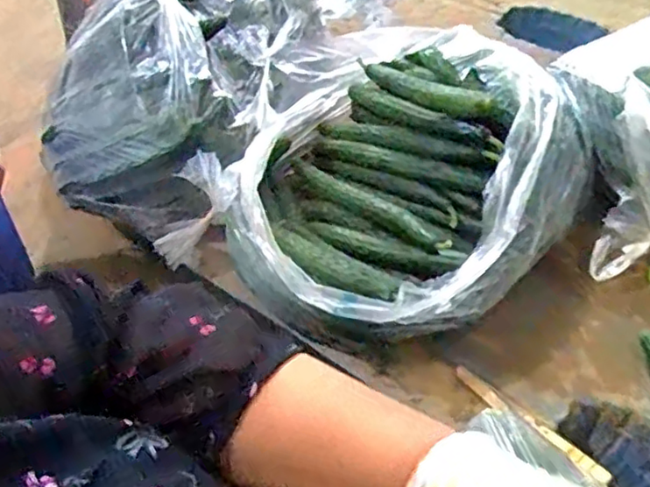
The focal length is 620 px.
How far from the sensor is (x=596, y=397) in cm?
77.8

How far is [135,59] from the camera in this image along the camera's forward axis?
31.16 inches

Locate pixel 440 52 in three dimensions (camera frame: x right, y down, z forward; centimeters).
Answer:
(16.3, -27.3, 88.8)

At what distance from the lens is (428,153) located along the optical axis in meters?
0.84

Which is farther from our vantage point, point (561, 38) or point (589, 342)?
point (561, 38)

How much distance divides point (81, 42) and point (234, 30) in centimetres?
21.6

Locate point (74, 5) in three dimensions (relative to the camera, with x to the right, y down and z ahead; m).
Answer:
(-0.456, -0.433, 1.088)

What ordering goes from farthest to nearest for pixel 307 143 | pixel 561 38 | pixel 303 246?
pixel 561 38
pixel 307 143
pixel 303 246

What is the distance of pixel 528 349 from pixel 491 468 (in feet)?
1.88

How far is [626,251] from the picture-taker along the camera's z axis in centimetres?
86.9

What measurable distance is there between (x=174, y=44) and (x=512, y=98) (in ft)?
1.50

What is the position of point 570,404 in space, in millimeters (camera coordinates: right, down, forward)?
(293, 191, 775)

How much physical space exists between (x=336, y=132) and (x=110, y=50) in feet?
1.16

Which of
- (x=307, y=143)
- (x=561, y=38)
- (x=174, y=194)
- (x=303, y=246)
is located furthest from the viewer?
(x=561, y=38)

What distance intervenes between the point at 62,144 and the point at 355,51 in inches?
17.88

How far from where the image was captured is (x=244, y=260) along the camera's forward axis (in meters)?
0.81

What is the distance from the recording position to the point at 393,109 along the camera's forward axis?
886 millimetres

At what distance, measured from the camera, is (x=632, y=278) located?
0.91 meters

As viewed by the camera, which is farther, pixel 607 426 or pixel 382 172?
pixel 382 172

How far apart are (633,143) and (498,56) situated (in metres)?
0.21

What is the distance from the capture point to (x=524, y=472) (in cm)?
28.1

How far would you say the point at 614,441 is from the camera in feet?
2.55

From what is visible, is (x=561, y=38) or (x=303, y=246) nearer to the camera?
(x=303, y=246)
